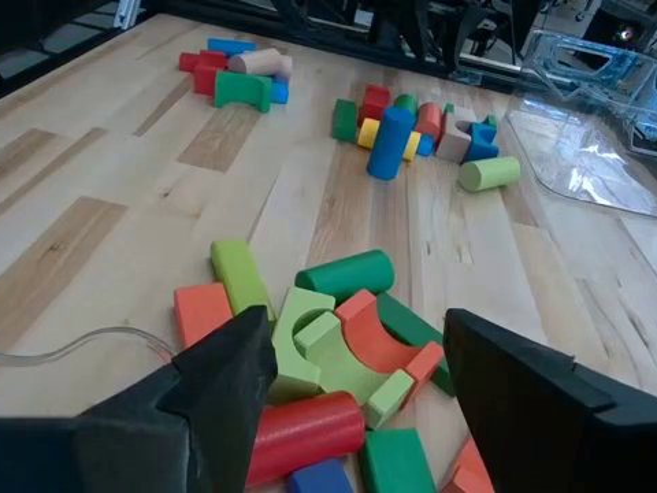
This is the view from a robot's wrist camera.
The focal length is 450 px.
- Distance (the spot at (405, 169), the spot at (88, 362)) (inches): 13.3
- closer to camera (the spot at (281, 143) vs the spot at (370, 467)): spot at (370, 467)
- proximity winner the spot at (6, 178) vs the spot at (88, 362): spot at (88, 362)
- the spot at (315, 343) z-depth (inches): 9.2
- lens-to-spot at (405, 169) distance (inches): 18.1
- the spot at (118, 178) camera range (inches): 13.9
